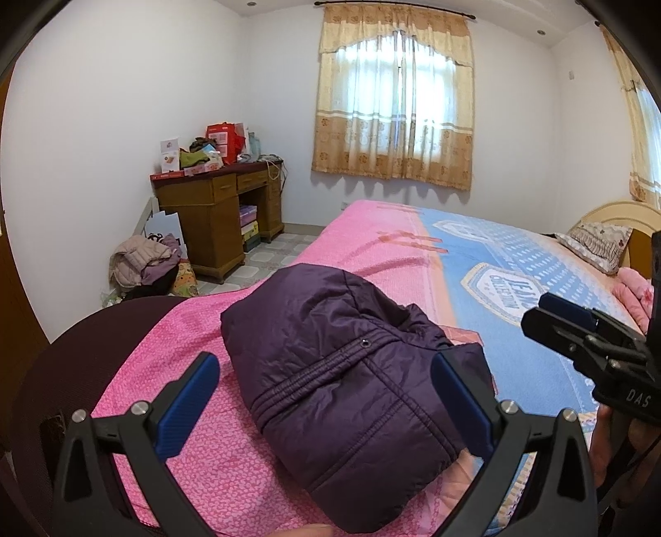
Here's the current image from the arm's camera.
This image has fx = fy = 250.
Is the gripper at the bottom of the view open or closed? Open
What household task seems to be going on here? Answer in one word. Folding
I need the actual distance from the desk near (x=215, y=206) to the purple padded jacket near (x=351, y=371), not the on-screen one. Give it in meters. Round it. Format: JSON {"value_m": 1.6}
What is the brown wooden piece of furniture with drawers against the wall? A desk
